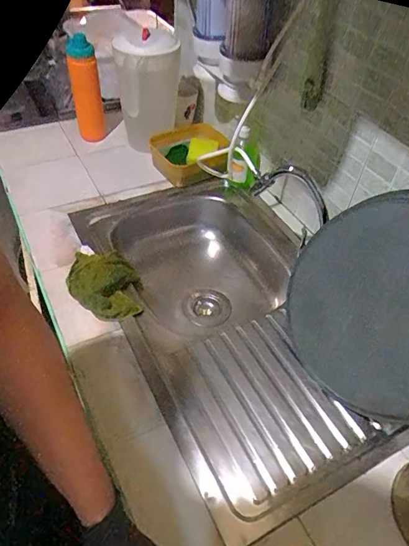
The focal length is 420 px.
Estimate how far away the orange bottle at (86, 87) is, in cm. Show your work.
Edge pixels: (75, 33), (95, 142)
Physical span ≈ 29.5 cm
Span in the image = √((95 − 75)² + (142 − 33)²) = 111 px
Depth = focal length × physical span ÷ span in the image = 420 × 29.5 ÷ 111 = 111.6 cm
